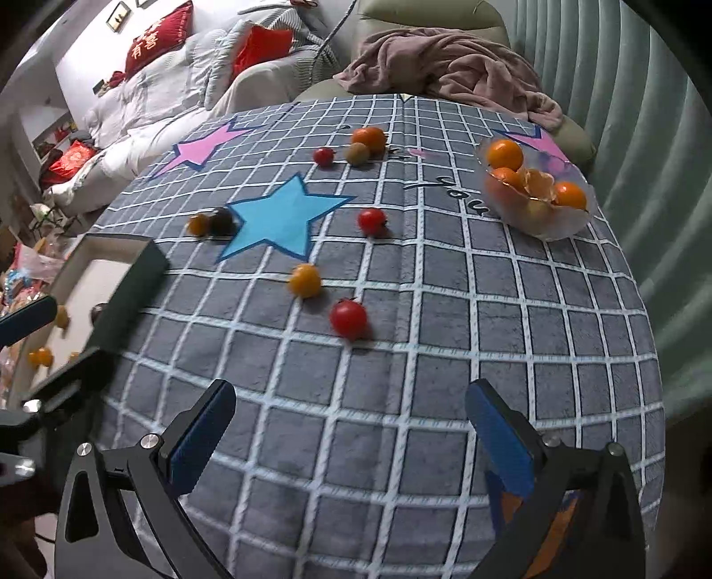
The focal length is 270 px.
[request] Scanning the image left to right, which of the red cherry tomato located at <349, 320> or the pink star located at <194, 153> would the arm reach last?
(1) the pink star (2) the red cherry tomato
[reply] 2
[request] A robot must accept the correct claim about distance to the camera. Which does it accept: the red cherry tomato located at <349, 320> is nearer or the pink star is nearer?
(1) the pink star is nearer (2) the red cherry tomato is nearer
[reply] 2
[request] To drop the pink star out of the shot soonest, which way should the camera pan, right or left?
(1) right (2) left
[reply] 1
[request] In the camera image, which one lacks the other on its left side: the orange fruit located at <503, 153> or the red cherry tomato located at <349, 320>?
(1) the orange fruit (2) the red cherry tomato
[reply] 2
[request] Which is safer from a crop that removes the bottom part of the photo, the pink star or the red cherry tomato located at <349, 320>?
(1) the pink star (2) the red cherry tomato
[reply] 1
